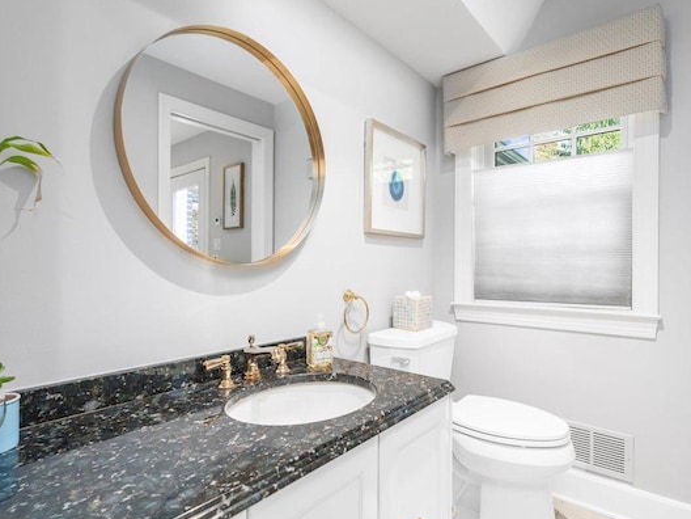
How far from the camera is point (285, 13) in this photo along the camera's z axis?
1.54 m

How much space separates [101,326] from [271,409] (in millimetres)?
522

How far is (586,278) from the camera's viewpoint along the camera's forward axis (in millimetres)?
1945

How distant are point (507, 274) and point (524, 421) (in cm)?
84

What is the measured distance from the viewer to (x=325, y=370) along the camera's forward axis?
137 cm

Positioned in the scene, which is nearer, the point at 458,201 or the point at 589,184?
the point at 589,184

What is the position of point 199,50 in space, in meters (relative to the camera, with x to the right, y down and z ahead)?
(-0.45, -0.65, 1.28)

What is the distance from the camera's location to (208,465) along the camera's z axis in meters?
0.72

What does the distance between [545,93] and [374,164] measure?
901mm

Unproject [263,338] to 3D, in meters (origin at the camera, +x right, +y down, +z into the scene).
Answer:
(-0.29, 0.28, 1.43)

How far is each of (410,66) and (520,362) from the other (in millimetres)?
1704

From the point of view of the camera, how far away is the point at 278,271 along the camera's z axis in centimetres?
150

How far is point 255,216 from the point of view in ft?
4.65

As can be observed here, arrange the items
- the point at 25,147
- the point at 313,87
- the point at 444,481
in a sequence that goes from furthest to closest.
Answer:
the point at 313,87, the point at 444,481, the point at 25,147

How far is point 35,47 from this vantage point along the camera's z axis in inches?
38.2

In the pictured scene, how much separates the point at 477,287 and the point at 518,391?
595 millimetres

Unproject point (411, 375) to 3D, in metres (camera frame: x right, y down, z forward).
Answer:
(0.21, 0.37, 1.28)

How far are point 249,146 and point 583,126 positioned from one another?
166cm

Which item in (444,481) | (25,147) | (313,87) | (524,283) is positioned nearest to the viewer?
(25,147)

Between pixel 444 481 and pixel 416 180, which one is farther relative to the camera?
pixel 416 180

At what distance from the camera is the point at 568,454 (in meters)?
1.46

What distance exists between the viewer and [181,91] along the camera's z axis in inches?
48.9

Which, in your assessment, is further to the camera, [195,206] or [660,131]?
[660,131]
